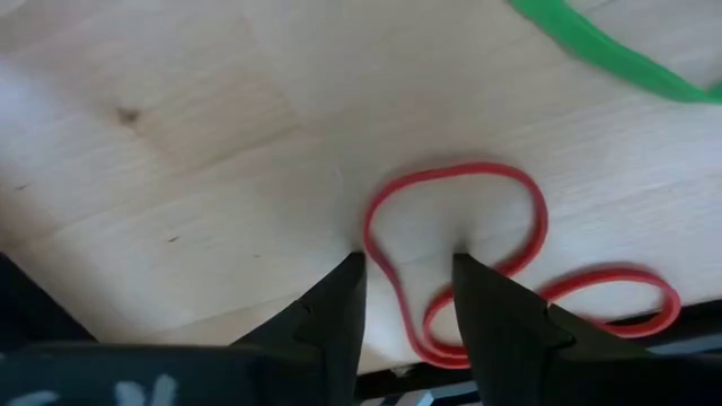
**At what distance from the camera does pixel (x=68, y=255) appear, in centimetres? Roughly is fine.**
11 centimetres

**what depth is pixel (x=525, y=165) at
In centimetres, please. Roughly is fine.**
9 centimetres

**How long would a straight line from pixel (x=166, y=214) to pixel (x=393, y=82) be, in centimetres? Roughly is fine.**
7 centimetres

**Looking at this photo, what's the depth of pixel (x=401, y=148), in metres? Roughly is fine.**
0.09 metres

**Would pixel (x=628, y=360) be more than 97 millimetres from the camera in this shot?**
no

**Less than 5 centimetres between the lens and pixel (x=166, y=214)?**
no

